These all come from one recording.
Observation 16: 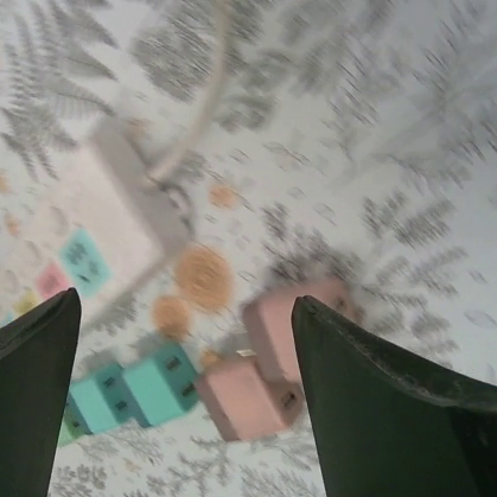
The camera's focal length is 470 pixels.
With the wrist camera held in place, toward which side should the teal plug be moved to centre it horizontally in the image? right
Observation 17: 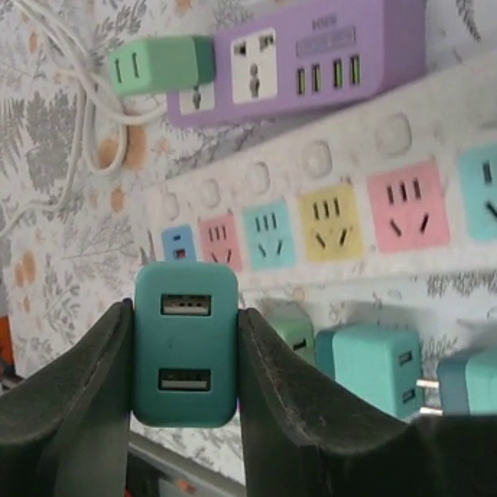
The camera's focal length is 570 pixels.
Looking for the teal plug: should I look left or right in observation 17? left
